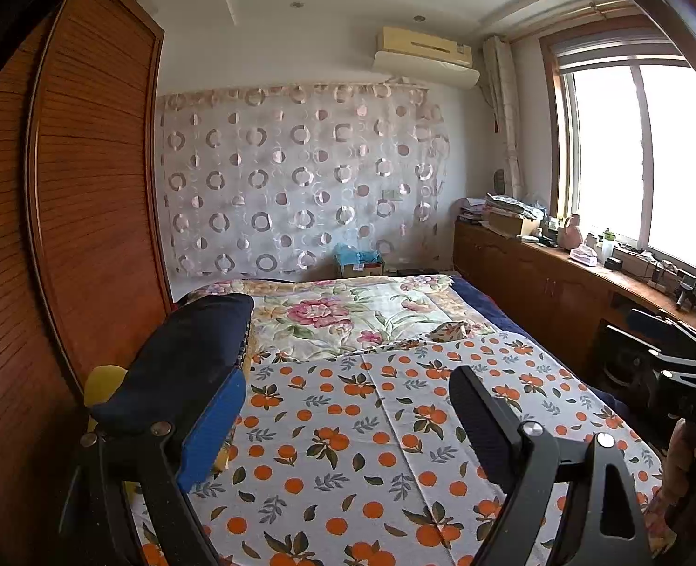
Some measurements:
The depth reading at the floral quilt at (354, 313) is 118 cm.
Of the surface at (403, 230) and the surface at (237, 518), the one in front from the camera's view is the surface at (237, 518).
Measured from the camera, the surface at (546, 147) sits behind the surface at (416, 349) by 111 cm.
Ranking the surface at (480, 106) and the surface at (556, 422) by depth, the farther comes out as the surface at (480, 106).
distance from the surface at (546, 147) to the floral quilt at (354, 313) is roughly 190 cm
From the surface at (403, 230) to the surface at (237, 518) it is 221 cm.
